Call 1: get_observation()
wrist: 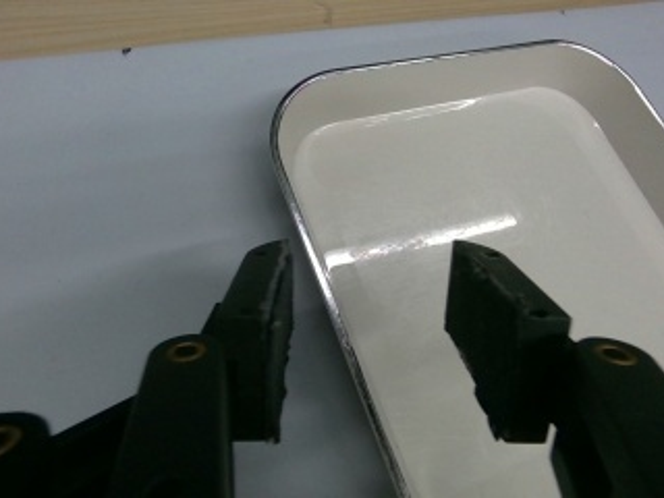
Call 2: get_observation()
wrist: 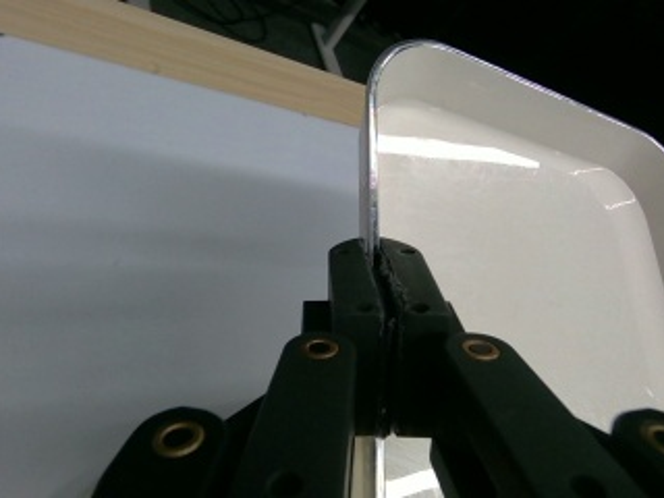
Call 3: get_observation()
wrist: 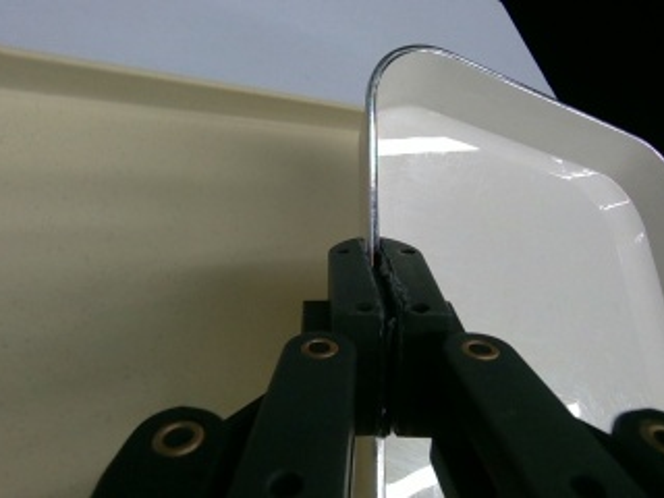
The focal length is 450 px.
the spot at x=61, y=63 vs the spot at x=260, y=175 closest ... the spot at x=61, y=63
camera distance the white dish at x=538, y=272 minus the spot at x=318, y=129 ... -6.3 centimeters
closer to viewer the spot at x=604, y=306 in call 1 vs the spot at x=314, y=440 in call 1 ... the spot at x=314, y=440 in call 1
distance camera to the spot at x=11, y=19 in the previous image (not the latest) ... 26.3 centimeters
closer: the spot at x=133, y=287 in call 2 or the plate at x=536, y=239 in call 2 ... the plate at x=536, y=239 in call 2
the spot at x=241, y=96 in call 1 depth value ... 16.4 centimeters
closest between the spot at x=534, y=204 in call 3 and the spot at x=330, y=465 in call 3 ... the spot at x=330, y=465 in call 3
